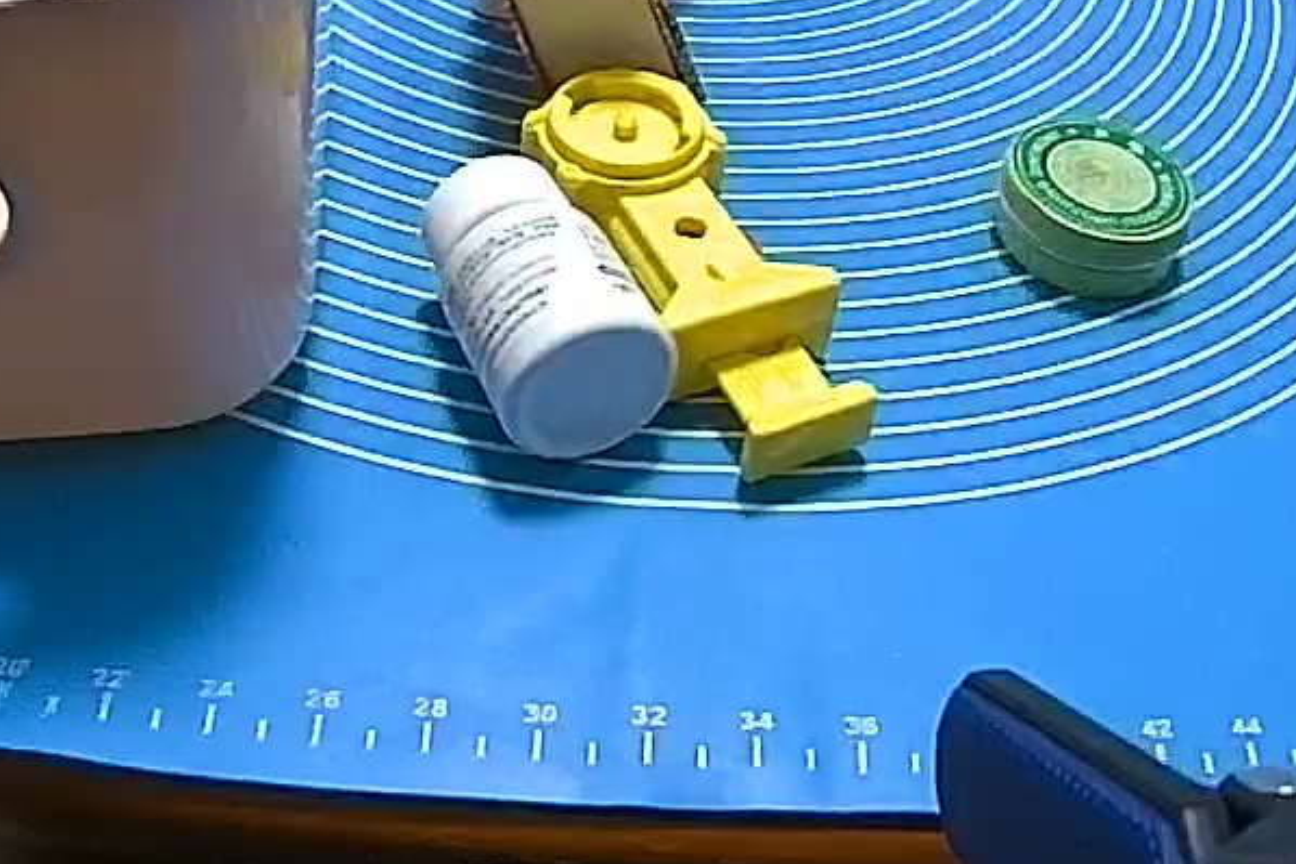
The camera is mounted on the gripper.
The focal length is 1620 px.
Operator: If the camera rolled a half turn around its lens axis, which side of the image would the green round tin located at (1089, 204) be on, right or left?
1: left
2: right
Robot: 1
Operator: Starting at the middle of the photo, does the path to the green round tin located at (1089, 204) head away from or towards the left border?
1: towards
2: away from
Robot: 2
